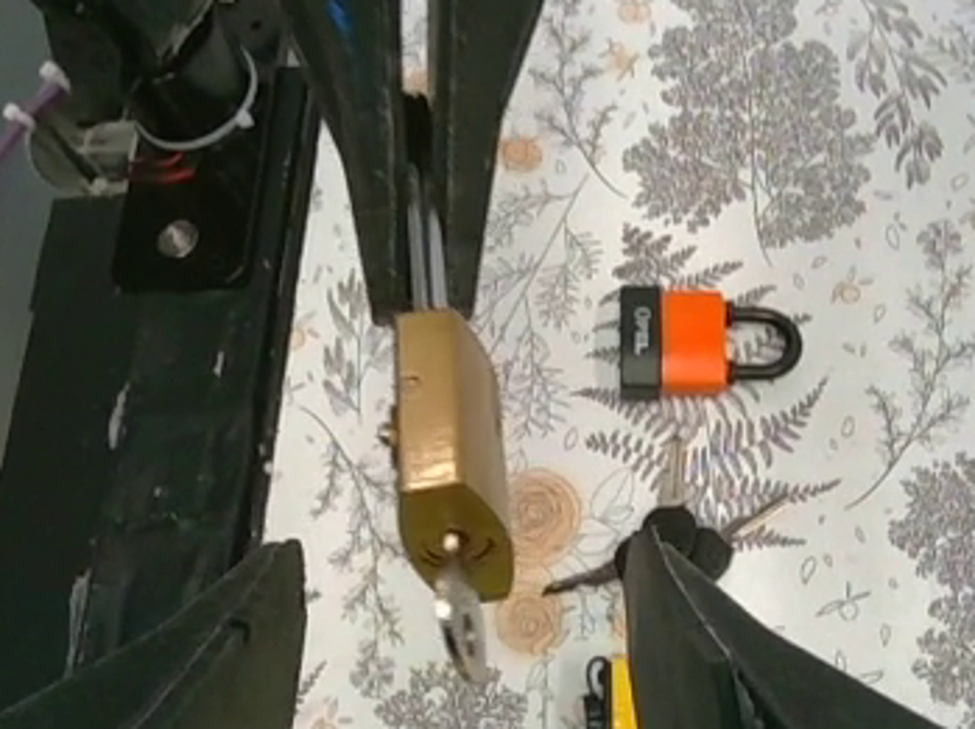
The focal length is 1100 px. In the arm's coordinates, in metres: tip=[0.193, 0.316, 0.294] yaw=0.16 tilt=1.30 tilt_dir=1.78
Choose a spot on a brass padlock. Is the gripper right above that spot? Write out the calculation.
Brass padlock: pixel (448, 392)
Spot straight below the gripper: (465, 566)
Offset right in the picture ≈ 0.003 m
Offset up in the picture ≈ 0.012 m
Picture right, in the arm's axes = (cos(yaw), sin(yaw)) = (cos(0.16), sin(0.16)) = (0.987, 0.159)
Picture up, in the arm's axes = (-sin(yaw), cos(yaw)) = (-0.159, 0.987)
Move = offset right · picture right + offset up · picture up = 0.003 · (0.987, 0.159) + 0.012 · (-0.159, 0.987) = (0.001, 0.012) m
Goal = tip + move = (0.193, 0.316) + (0.001, 0.012) = (0.194, 0.328) m
Length of the move = √(0.001² + 0.012²) = 0.012 m
Lined up (within 0.02 m)? 0.012 < 0.02, so yes
